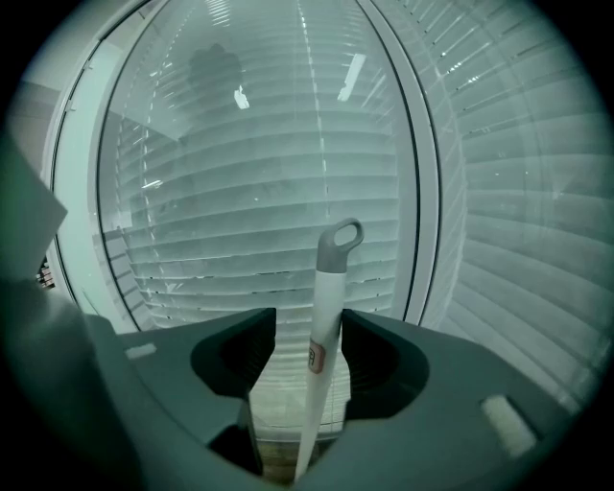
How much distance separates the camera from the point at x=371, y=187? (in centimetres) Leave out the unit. 12.6
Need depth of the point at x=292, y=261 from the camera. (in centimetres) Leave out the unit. 13.8
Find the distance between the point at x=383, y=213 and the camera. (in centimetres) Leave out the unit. 13.1
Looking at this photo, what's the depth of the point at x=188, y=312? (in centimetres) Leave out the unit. 14.7
